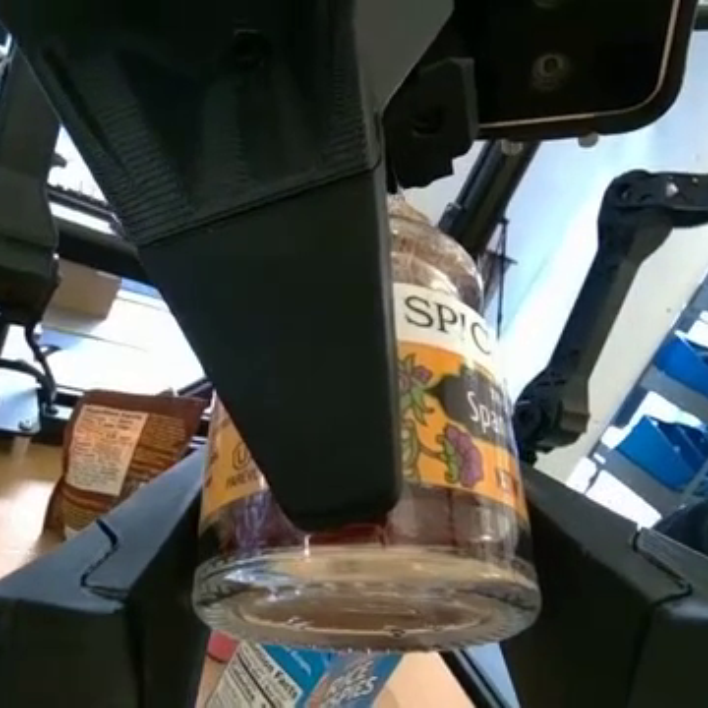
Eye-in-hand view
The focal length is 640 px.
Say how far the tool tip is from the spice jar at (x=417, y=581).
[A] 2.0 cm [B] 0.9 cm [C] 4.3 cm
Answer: [C]
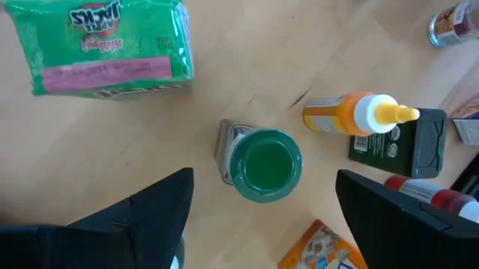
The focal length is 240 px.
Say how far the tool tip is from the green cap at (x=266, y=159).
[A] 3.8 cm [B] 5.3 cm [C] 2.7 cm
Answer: [C]
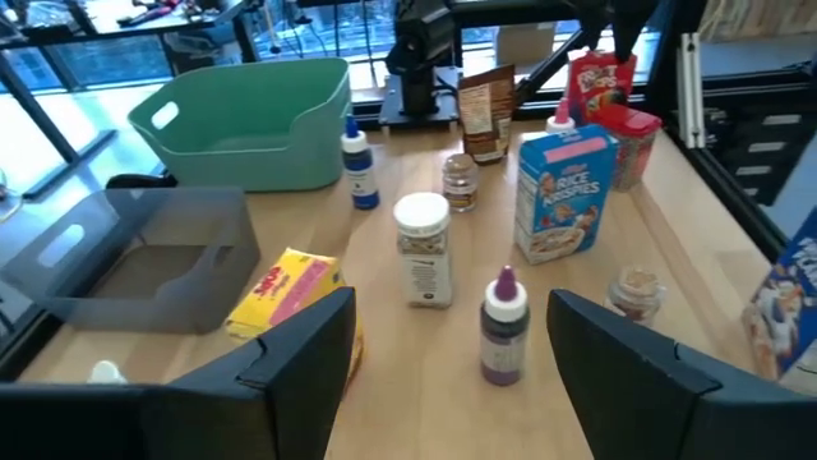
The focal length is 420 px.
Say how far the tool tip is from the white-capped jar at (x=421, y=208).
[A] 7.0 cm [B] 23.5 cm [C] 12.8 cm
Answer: [B]
